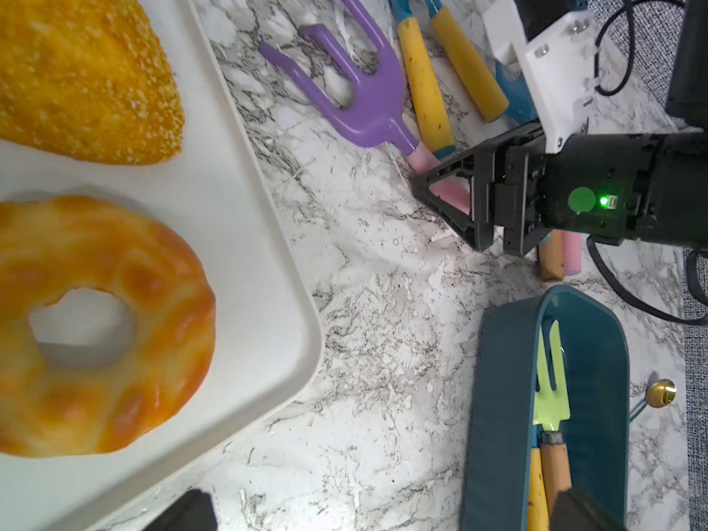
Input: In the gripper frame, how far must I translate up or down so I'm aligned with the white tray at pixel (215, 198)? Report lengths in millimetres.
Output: 46 millimetres up
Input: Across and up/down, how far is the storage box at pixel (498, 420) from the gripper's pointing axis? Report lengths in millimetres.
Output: 95 millimetres right and 116 millimetres down
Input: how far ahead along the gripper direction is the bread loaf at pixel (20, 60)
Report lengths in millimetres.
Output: 93 millimetres
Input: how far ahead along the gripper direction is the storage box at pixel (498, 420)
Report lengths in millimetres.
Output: 149 millimetres
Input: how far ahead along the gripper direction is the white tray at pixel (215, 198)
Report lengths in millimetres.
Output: 143 millimetres
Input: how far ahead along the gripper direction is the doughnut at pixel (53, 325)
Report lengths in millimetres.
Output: 75 millimetres
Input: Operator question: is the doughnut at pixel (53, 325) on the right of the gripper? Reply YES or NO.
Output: NO
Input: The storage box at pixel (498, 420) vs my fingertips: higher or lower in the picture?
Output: Higher
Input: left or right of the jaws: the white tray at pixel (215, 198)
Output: Left
